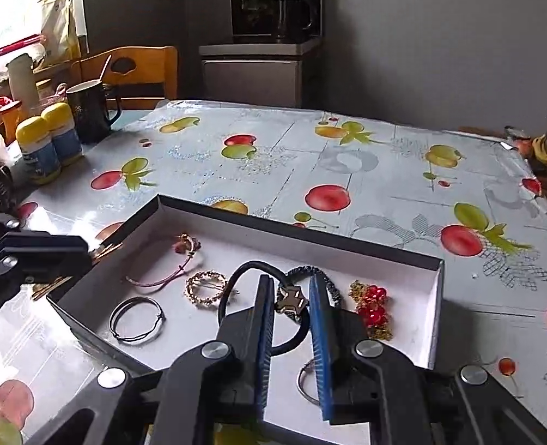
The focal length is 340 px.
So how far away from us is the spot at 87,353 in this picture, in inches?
approx. 9.4 in
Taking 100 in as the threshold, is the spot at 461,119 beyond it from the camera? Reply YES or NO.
NO
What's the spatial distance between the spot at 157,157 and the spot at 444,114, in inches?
approx. 48.1 in
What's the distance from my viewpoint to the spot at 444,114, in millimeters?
approx. 1243 mm
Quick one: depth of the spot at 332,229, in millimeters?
approx. 356 mm
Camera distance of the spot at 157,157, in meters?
approx. 0.518 m
